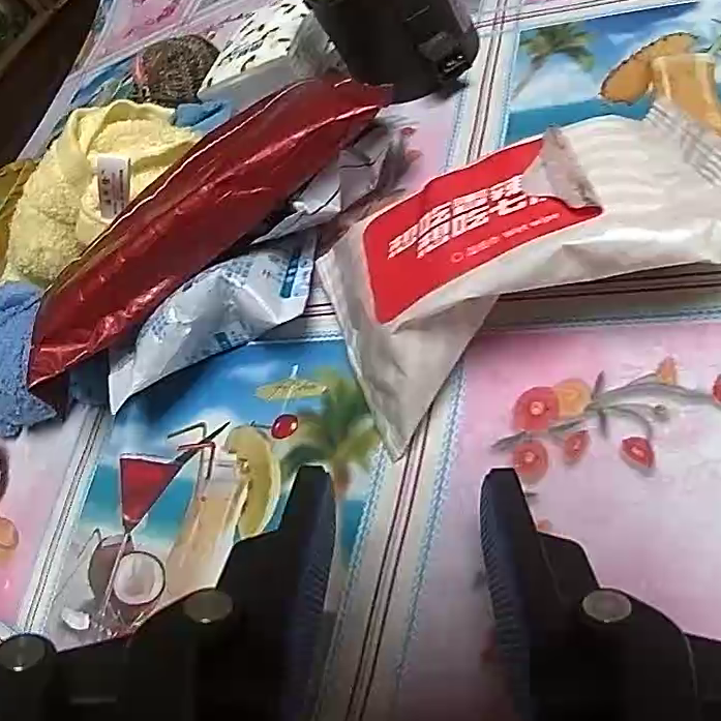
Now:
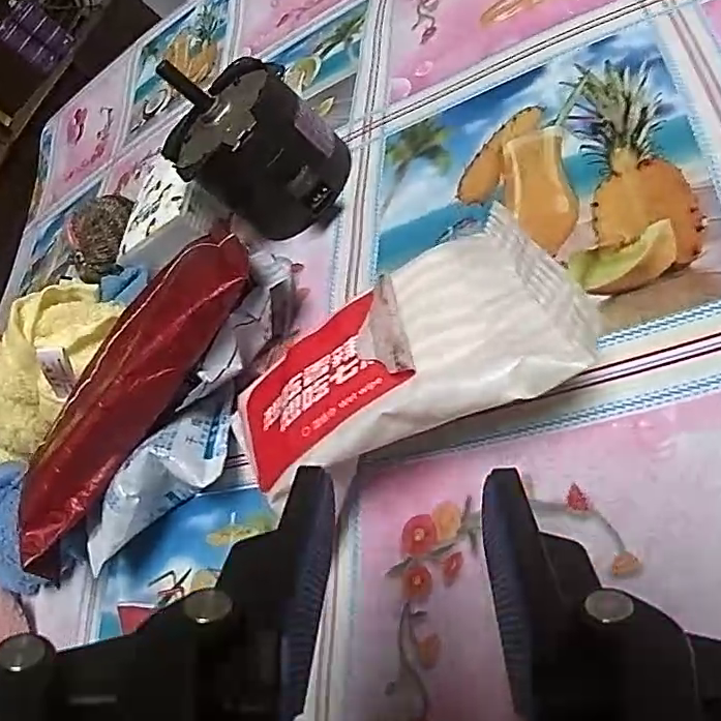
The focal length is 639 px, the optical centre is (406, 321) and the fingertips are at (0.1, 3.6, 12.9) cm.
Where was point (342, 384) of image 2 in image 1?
[507, 216]
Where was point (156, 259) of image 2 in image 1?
[246, 96]
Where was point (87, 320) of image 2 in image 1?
[157, 141]
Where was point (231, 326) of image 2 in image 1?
[339, 163]
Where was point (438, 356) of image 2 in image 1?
[624, 203]
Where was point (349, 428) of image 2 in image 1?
[515, 258]
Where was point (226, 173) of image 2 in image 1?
[358, 17]
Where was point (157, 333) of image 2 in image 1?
[263, 147]
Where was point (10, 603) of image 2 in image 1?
out of view
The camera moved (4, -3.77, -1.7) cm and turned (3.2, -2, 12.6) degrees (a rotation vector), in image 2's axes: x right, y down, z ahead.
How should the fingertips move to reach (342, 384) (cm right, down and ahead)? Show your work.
Match in image 1: (507, 216)
Lens distortion: small
Without the rotation = (507, 216) rotated by (-3.2, 2, -12.6) degrees = (507, 230)
Disparity in x = 507 - 342 = 165 px
Pixels from centre = 507 - 406 = 101 px
Depth = (focal length * move right - pixels from centre * move ahead) / disparity = (639 * 4 - 101 * (-1.7)) / 165 = (2556 - (-171.7)) / 165 = 2727.7 / 165 = 16.5 cm
Right of the camera = (x - centre x) * depth / focal length = (342 - 406) * 16.5 / 639 = -1.7 cm
Down from the camera = (y - centre y) * depth / focal length = (384 - 321) * 16.5 / 639 = 1.6 cm
From the fingertips = (right, down, depth) - fingertips = (-1.7, 1.6, 16.5) - (0.1, 3.6, 12.9) = (-1.8, -2.0, 3.6) cm
If I closed now, would that point be between the fingertips? no
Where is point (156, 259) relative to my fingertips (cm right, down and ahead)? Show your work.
Match in image 1: (246, 96)
Lens distortion: too large to triangulate
Depth by eye ≈ 29.5 cm
Right of the camera ≈ -12.2 cm
Down from the camera ≈ -3.0 cm
From the fingertips = (right, down, depth) - fingertips = (-12.2, -3.0, 29.5) - (0.1, 3.6, 12.9) = (-12.3, -6.6, 16.6) cm
If I closed now, would that point be between the fingertips? no
